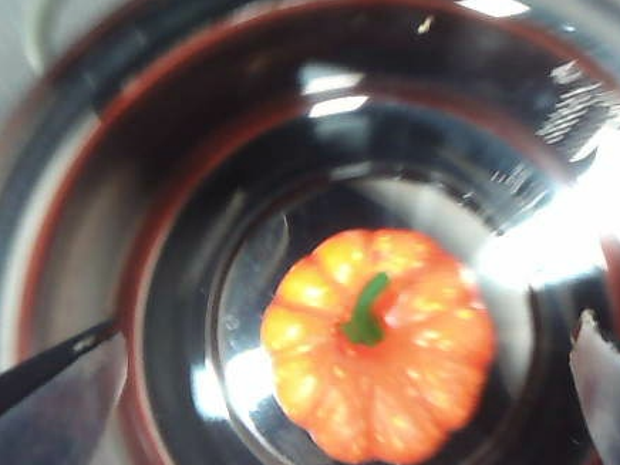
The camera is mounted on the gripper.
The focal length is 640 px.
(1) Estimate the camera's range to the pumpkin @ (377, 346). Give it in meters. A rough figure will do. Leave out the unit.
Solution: 0.19
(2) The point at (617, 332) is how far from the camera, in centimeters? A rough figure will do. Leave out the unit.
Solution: 23
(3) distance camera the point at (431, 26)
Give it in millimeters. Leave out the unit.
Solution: 209
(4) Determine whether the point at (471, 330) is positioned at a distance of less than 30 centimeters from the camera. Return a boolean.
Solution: True
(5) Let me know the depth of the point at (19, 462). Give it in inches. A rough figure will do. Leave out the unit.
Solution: 4
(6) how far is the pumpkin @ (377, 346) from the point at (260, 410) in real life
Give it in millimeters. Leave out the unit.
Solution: 87
